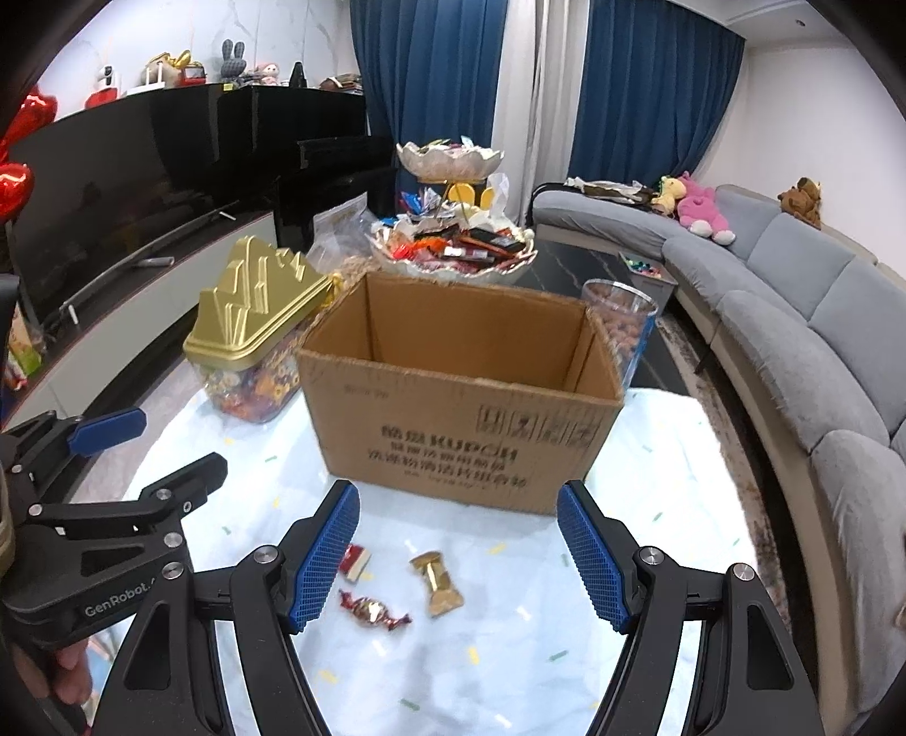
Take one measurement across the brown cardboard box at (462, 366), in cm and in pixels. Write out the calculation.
True size ≈ 20.2 cm
Edges: (443, 497), (474, 286)
Apparent size = √((474 - 443)² + (497 - 286)²) = 213 px
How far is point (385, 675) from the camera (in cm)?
19.1
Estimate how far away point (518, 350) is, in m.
0.36
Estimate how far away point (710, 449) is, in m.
0.37
